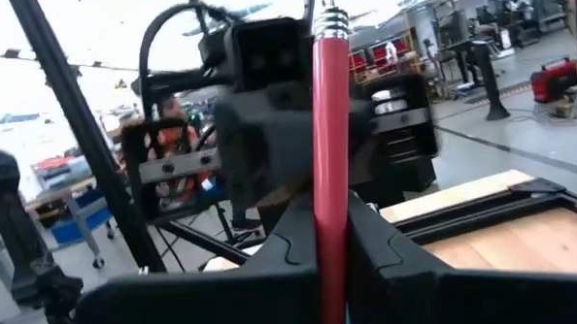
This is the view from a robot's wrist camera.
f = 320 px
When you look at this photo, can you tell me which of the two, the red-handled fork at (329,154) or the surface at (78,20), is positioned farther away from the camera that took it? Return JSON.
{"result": "surface at (78,20)"}
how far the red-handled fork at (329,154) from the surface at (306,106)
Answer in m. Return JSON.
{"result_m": 0.11}
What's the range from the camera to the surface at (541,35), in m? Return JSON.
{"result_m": 4.83}
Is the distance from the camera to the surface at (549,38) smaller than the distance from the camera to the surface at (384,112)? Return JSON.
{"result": false}
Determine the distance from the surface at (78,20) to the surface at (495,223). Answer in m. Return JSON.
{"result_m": 5.01}
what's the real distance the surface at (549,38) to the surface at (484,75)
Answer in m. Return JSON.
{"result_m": 1.69}
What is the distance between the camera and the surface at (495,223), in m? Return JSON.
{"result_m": 0.52}
